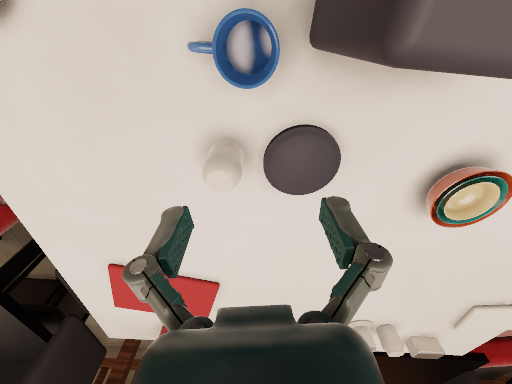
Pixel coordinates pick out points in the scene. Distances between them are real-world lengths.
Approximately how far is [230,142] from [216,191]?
0.096 m

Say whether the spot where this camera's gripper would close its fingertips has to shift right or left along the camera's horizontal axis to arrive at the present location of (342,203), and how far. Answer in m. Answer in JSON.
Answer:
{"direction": "right", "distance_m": 0.043}

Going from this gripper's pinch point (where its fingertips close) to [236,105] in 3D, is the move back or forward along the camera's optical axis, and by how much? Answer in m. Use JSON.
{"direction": "forward", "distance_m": 0.239}

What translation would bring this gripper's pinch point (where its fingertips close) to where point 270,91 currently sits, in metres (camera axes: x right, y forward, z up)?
(0.024, 0.226, 0.171)

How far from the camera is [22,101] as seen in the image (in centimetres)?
36.0

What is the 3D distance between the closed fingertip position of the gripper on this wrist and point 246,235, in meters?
0.432

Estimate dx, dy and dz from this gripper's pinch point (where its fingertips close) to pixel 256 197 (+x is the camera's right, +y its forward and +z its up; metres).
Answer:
(0.002, 0.350, -0.001)

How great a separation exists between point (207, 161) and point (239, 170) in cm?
5.1

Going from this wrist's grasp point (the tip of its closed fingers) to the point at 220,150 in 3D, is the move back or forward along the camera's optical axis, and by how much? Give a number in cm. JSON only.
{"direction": "forward", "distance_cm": 23.2}

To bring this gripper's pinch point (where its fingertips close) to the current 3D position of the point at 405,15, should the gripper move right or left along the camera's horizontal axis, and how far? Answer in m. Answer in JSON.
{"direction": "right", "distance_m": 0.074}

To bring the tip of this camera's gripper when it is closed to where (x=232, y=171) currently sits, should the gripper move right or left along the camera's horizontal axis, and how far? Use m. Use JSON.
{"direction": "left", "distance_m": 0.035}

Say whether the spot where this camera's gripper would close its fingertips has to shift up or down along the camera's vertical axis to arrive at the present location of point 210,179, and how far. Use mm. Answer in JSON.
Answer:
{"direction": "up", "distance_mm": 30}

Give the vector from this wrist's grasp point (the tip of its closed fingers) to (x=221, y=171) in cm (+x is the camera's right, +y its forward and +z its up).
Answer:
(-5.1, 20.3, 4.1)

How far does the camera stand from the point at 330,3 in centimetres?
21.0

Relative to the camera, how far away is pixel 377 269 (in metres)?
0.078

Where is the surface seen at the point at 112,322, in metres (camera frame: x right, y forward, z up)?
(-0.552, 0.834, -0.502)

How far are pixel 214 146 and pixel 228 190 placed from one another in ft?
0.287

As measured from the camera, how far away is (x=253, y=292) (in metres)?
0.693

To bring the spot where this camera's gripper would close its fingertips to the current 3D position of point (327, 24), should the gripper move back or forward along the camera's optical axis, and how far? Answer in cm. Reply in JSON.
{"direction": "forward", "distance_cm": 9.5}

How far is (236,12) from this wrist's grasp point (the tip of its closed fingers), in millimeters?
221
